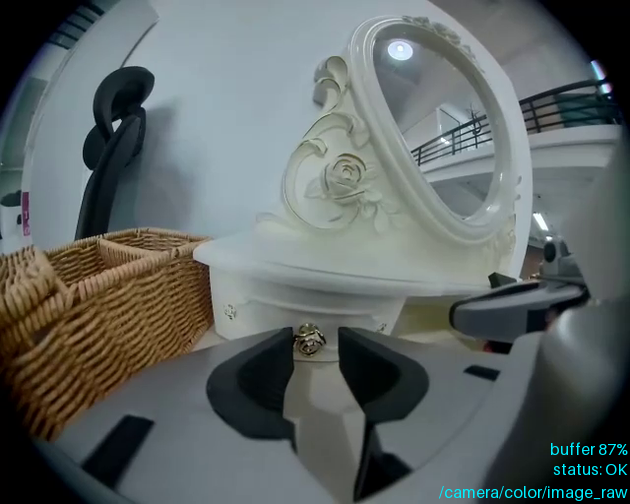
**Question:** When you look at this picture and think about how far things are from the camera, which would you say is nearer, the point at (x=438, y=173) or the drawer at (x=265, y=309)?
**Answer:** The drawer at (x=265, y=309)

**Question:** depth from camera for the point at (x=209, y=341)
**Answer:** 4.5 inches

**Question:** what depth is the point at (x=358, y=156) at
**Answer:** 7.1 inches

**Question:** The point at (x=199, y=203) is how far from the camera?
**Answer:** 9.2 inches

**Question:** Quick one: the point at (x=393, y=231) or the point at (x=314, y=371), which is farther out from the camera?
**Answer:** The point at (x=393, y=231)

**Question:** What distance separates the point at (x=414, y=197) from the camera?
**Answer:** 7.8 inches

